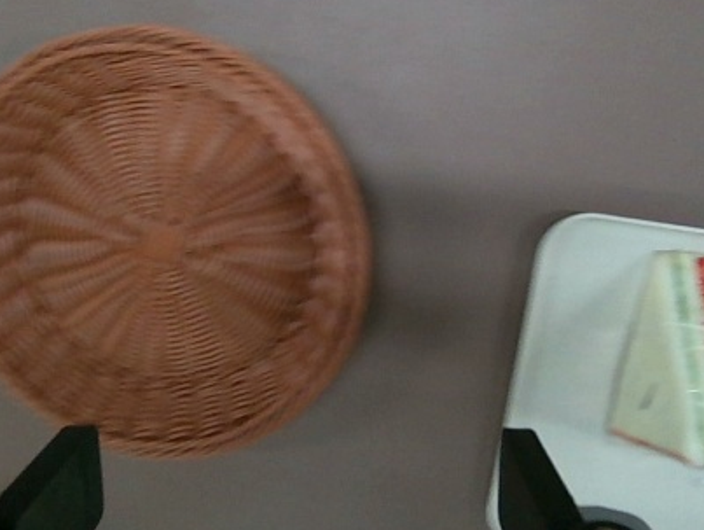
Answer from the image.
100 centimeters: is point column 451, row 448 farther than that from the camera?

no

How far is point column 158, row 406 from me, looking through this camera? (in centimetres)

50.3 centimeters

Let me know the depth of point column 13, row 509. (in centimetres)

11.7 centimeters

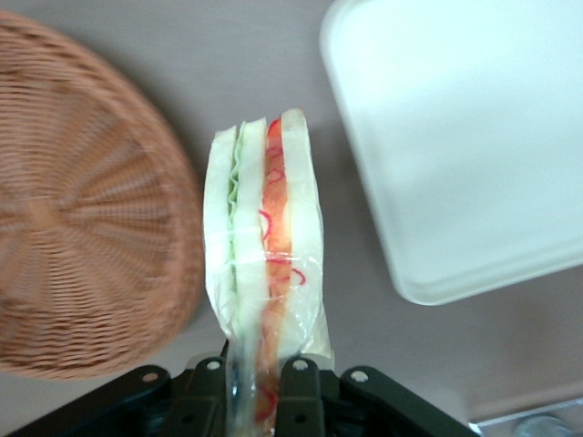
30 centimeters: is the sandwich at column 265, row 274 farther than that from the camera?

no

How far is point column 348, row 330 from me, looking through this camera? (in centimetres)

35.0 centimeters

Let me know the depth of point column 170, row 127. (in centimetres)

28.5 centimeters

